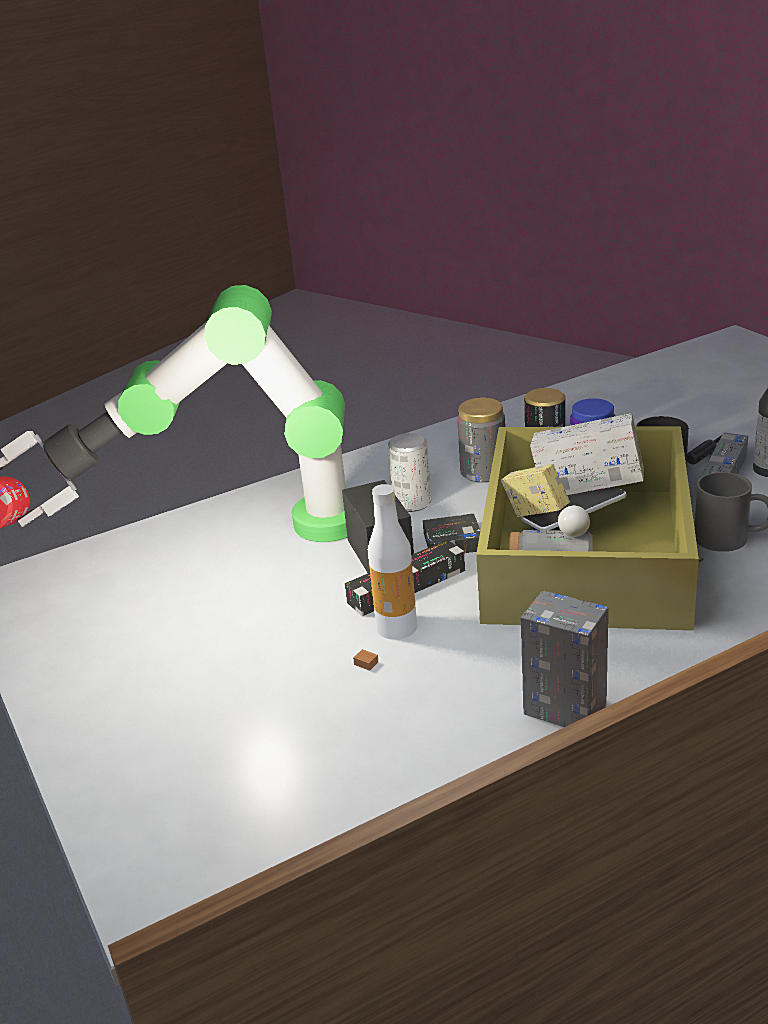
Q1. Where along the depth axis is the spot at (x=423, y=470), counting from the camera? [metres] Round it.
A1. 1.9m.

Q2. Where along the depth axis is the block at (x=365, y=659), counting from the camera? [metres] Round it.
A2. Roughly 1.5m.

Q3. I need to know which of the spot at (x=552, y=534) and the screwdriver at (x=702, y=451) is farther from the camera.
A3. The screwdriver at (x=702, y=451).

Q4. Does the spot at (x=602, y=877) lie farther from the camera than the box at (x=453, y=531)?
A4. no

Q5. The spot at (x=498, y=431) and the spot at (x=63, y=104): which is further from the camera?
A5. The spot at (x=63, y=104) is the more distant one.

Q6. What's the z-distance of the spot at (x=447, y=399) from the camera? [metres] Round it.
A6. 4.5m.

